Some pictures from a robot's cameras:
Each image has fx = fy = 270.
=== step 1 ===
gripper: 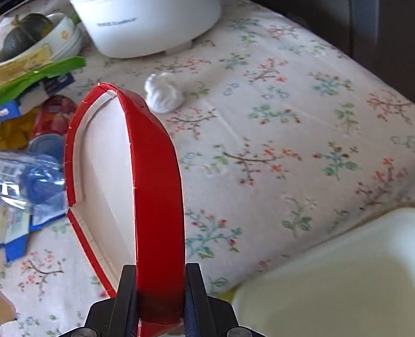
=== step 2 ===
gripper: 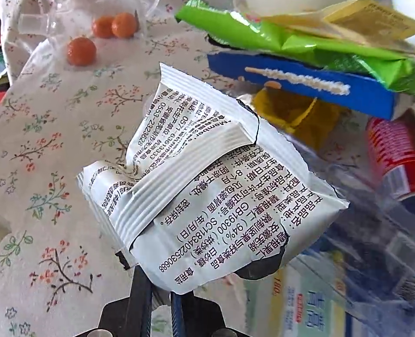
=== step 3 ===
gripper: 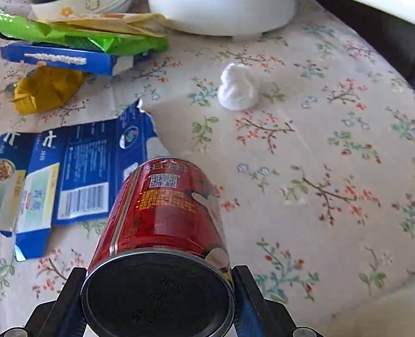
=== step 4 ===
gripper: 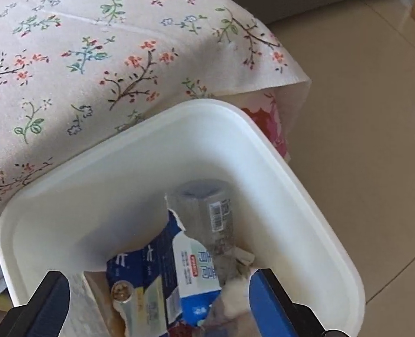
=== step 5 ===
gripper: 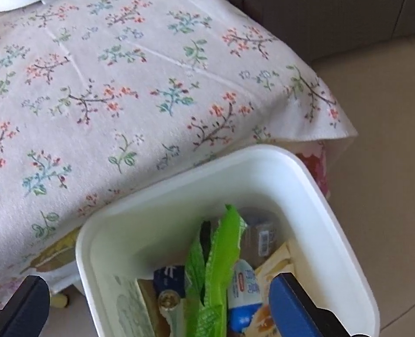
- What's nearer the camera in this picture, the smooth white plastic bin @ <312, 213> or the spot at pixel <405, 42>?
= smooth white plastic bin @ <312, 213>
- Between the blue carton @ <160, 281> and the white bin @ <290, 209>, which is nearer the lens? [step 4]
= white bin
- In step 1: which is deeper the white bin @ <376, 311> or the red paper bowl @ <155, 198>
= white bin
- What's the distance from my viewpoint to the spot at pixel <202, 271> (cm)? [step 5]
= 32.2
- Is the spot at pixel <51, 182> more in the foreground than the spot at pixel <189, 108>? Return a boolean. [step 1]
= True
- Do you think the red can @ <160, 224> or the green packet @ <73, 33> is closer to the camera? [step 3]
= red can
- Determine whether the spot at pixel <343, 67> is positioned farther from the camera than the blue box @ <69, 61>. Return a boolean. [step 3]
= True
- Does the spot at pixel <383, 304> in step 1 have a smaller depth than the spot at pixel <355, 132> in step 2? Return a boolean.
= False
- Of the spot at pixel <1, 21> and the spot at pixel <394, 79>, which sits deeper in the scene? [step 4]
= spot at pixel <394, 79>
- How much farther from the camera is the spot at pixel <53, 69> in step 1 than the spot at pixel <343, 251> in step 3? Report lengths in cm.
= 11.3
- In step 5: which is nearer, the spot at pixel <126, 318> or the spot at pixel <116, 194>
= spot at pixel <116, 194>
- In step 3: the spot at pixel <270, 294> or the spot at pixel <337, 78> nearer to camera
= spot at pixel <270, 294>
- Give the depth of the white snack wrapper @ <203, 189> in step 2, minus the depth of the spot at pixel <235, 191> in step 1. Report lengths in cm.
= -16.7
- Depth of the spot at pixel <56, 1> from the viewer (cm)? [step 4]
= 24.9
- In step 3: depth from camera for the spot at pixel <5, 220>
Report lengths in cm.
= 23.0
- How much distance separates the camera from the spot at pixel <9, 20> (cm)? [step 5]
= 35.7
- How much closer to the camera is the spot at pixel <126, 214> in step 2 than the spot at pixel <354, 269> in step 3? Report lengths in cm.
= 10.2
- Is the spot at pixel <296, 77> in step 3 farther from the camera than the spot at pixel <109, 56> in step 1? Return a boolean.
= False
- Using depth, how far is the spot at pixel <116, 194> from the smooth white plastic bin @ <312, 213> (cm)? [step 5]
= 17.8
